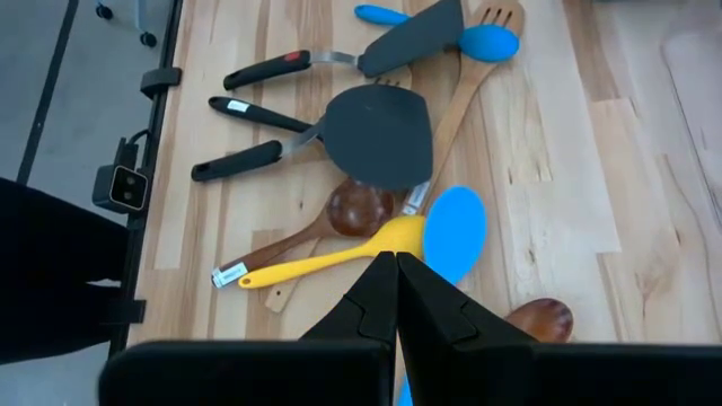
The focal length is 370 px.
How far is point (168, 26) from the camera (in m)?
0.530
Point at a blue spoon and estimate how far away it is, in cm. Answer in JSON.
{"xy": [455, 229], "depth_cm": 33.2}
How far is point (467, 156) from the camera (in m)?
0.372
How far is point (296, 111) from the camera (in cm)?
43.3
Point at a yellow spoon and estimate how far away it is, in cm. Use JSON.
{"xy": [399, 236], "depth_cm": 35.0}
